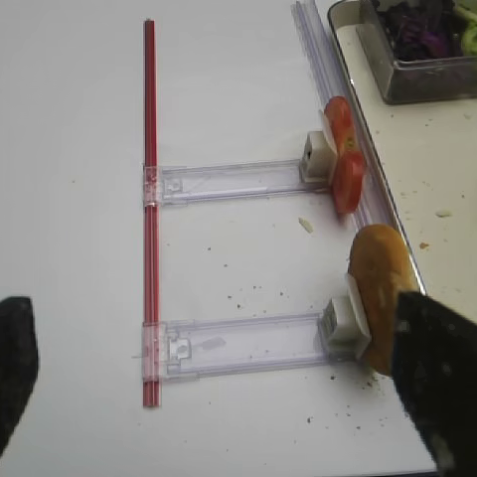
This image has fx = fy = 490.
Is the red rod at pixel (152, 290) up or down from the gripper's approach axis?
The gripper should go down.
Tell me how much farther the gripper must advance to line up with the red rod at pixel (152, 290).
The red rod at pixel (152, 290): 0.211 meters.
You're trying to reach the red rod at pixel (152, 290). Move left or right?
Should be left.
